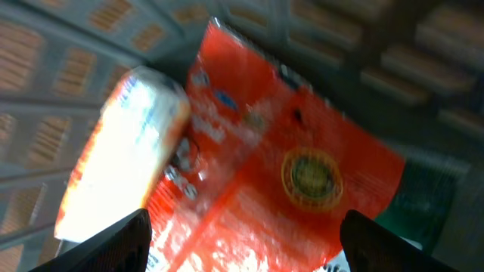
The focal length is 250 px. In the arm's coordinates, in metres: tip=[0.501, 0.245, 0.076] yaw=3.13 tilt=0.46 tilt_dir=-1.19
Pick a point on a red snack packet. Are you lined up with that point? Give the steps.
Red snack packet: pixel (287, 166)
Spot straight below the gripper: (247, 210)
Gap right in the picture ≈ 0.018 m
Gap up in the picture ≈ 0.020 m
Picture right, in the arm's axes = (cos(yaw), sin(yaw)) = (cos(3.13), sin(3.13)) = (-1.000, 0.012)
Picture up, in the arm's axes = (-sin(yaw), cos(yaw)) = (-0.012, -1.000)
Move = gap right * picture right + gap up * picture up = 0.018 * (-1.000, 0.012) + 0.020 * (-0.012, -1.000) = (-0.018, -0.020) m
New position = tip + move = (0.501, 0.245) + (-0.018, -0.020) = (0.483, 0.225) m
Length of the move = sqrt((-0.018)^2 + (-0.020)^2) = 0.027 m
Lined up (within 0.02 m)? 0.027 >= 0.02, so no
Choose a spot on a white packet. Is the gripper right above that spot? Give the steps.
White packet: pixel (121, 158)
Spot straight below the gripper: (247, 210)
Gap right in the picture ≈ -0.047 m
Gap up in the picture ≈ 0.024 m
Picture right, in the arm's axes = (cos(yaw), sin(yaw)) = (cos(3.13), sin(3.13)) = (-1.000, 0.012)
Picture up, in the arm's axes = (-sin(yaw), cos(yaw)) = (-0.012, -1.000)
Move = gap right * picture right + gap up * picture up = -0.047 * (-1.000, 0.012) + 0.024 * (-0.012, -1.000) = (0.047, -0.025) m
New position = tip + move = (0.501, 0.245) + (0.047, -0.025) = (0.548, 0.220) m
Length of the move = sqrt(0.047^2 + (-0.025)^2) = 0.053 m
Lined up (within 0.02 m)? 0.053 >= 0.02, so no
